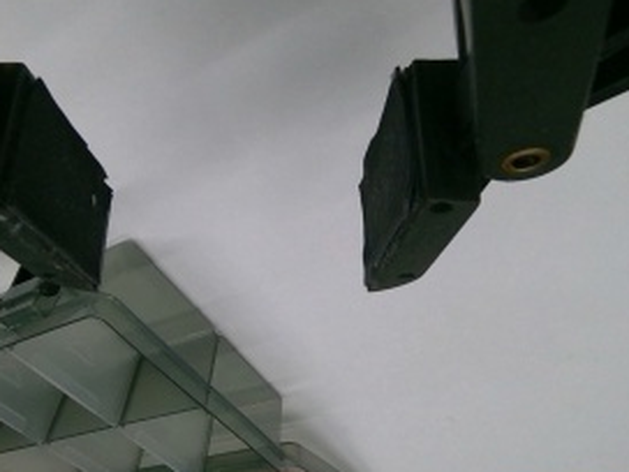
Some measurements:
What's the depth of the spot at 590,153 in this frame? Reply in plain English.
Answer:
Estimated at 16.8 cm.
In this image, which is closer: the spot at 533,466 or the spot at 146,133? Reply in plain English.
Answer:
the spot at 146,133
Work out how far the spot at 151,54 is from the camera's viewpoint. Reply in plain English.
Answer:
Maybe 14.7 cm.
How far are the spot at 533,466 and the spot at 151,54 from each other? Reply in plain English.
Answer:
Somewhere around 30.7 cm.
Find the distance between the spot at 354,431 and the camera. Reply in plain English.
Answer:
Looks like 28.9 cm.
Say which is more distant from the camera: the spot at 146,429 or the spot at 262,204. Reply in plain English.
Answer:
The spot at 146,429, by depth.
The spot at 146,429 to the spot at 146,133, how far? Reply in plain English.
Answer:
They're about 14.5 cm apart.
